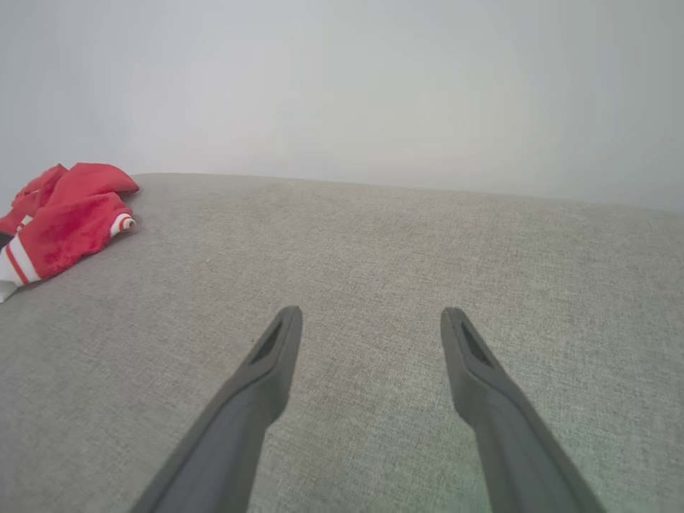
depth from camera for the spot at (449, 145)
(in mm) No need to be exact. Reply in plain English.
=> Maybe 490 millimeters.
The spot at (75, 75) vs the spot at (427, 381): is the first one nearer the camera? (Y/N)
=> N
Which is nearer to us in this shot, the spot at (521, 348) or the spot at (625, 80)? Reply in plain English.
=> Looks like the spot at (521, 348).
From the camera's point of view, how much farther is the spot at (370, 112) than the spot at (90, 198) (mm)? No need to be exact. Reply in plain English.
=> by 177 millimeters
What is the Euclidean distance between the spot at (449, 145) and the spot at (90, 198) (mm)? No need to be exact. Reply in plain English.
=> roughly 420 millimeters
